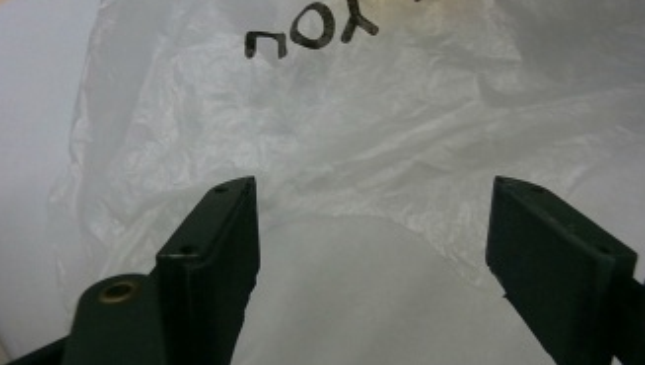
The direct distance between the spot at pixel column 28, row 20 and the bag @ column 395, row 109 works out to 28 centimeters.
The distance between the lens and the bag @ column 395, row 109 is 23 centimeters.
The nearer to the camera, of the spot at pixel column 28, row 20 and the spot at pixel column 630, row 196, is the spot at pixel column 630, row 196.
Between the spot at pixel column 79, row 18 and the spot at pixel column 531, row 135, the object deeper in the scene is the spot at pixel column 79, row 18.
The estimated depth of the spot at pixel column 89, row 204 from the camera is 22 centimeters.
The camera is separated from the spot at pixel column 413, row 119 by 22 centimeters.
